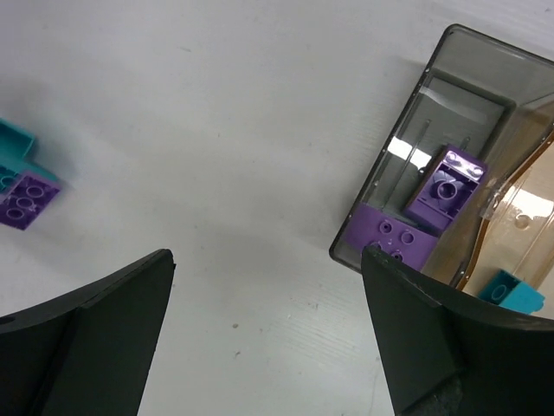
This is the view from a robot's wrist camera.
### Find out if the point at [180, 266] is farther than 20 inches from the camera
no

### How far does the grey bin near [472, 69] lie from the point of view of this shot?
Approximately 9.0 inches.

### If I drew a straight line from the point at [180, 266] to the grey bin near [472, 69], how long would it be?
Roughly 11.1 inches.

### Can you tell how far the point at [177, 228] is from the camera?
Roughly 12.5 inches from the viewpoint.

### What depth would a depth sensor at the camera report for the point at [57, 268]?
About 13.8 inches from the camera.

### How far is the point at [252, 373] from me, looking through this camera?
12.5 inches from the camera.

### Check which of the point at [369, 242] and the point at [202, 355] is farther from the camera.
My answer is the point at [202, 355].

### Please report the distance between the lens and the point at [236, 46].
Maybe 11.3 inches.

